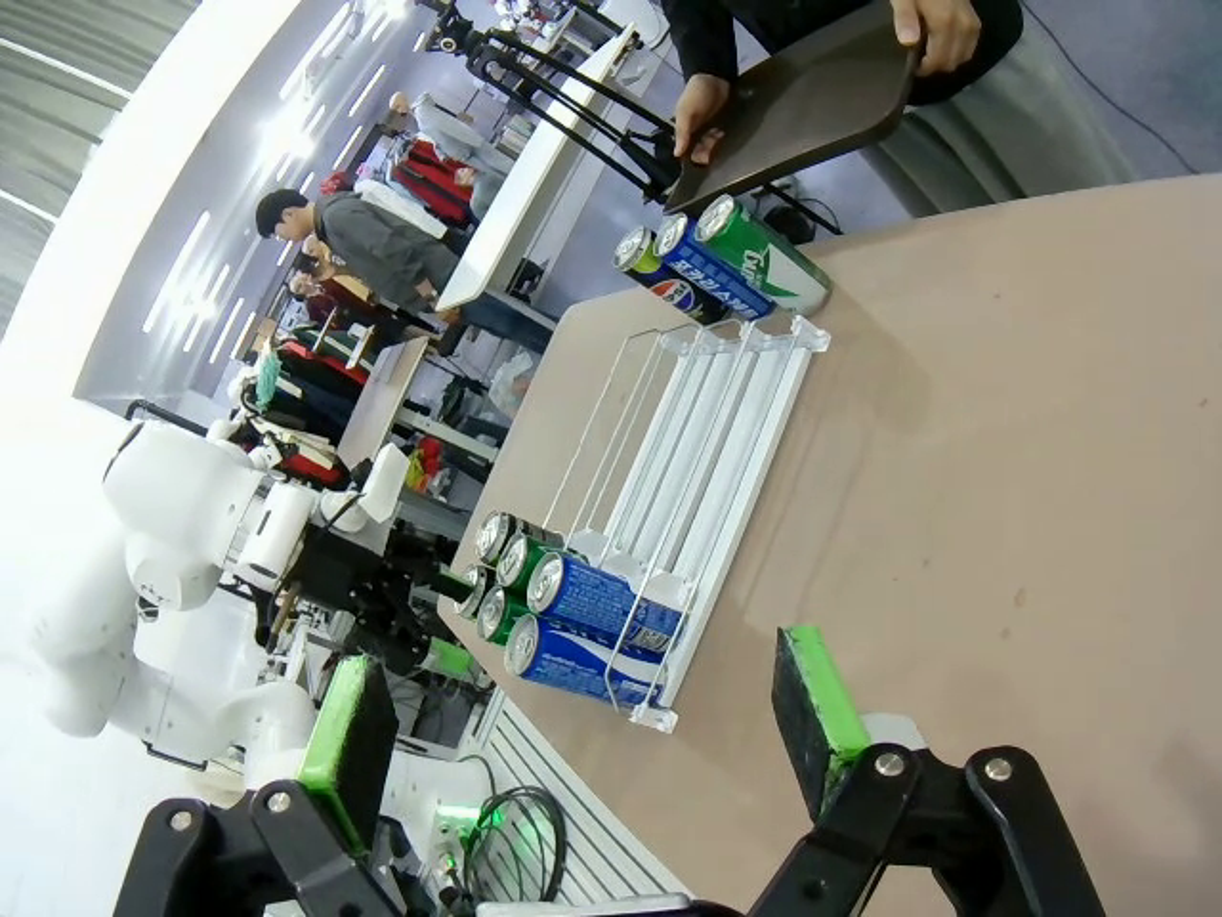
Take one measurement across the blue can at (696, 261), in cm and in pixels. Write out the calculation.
Actual size ≈ 13.5 cm
Endpoints: (660, 226), (755, 318)
Apparent size = √((755 − 660)² + (318 − 226)²) = 132 px
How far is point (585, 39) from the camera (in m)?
3.299
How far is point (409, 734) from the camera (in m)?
3.349
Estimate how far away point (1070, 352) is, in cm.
38.2
